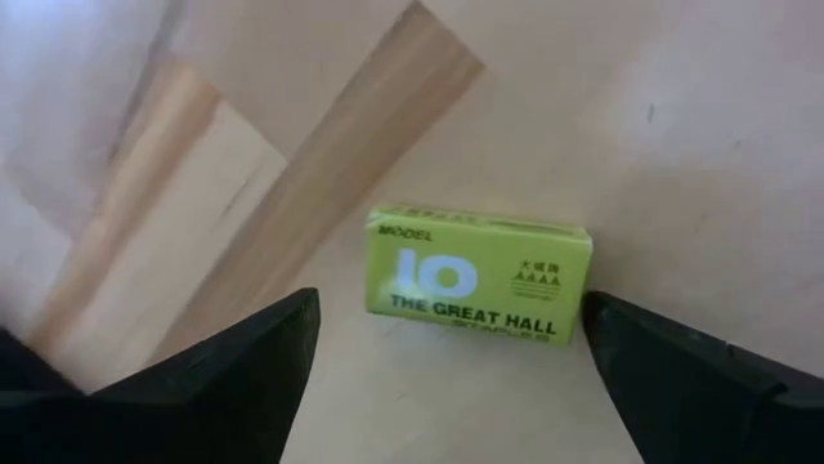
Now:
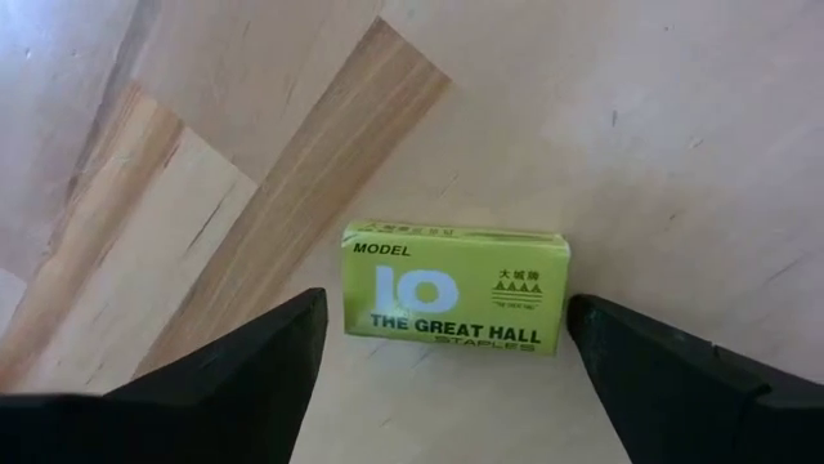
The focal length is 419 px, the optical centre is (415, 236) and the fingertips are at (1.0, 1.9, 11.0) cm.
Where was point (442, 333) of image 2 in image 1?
[459, 317]
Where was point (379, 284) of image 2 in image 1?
[401, 266]
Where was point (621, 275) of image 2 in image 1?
[644, 271]
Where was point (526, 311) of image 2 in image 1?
[543, 303]
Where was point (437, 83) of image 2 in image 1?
[471, 67]
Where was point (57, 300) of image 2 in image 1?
[99, 262]
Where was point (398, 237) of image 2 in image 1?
[422, 222]
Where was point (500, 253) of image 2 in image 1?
[521, 243]
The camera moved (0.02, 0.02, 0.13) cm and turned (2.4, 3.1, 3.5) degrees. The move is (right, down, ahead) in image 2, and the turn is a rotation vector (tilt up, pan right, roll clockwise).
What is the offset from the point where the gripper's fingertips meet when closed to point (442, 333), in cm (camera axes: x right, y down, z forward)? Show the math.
Same point in image 1: (459, 317)
Lens distortion: small
Without the rotation = (459, 317) rotated by (-2.4, -3.1, -3.5) degrees = (442, 333)
Parallax in x = 442 - 442 = 0 px, too small to triangulate
Estimated depth ≈ 9.6 cm
Right of the camera = (x - centre x) · depth / focal length = (442 - 415) · 9.6 / 419 = 0.6 cm
Down from the camera = (y - centre y) · depth / focal length = (333 - 236) · 9.6 / 419 = 2.2 cm
From the fingertips = (right, down, depth) - fingertips = (0.6, 2.2, 9.6) - (1.0, 1.9, 11.0) = (-0.4, 0.3, -1.4) cm
Between the fingers? yes
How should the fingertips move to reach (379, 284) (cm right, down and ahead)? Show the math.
Same point in image 1: (401, 266)
Lens distortion: small
Without the rotation = (401, 266) rotated by (-2.4, -3.1, -3.5) degrees = (381, 285)
Parallax in x = 381 - 379 = 2 px, too small to triangulate
Estimated depth ≈ 9.6 cm
Right of the camera = (x - centre x) · depth / focal length = (379 - 415) · 9.6 / 419 = -0.8 cm
Down from the camera = (y - centre y) · depth / focal length = (284 - 236) · 9.6 / 419 = 1.1 cm
From the fingertips = (right, down, depth) - fingertips = (-0.8, 1.1, 9.6) - (1.0, 1.9, 11.0) = (-1.8, -0.8, -1.4) cm
Between the fingers? maybe
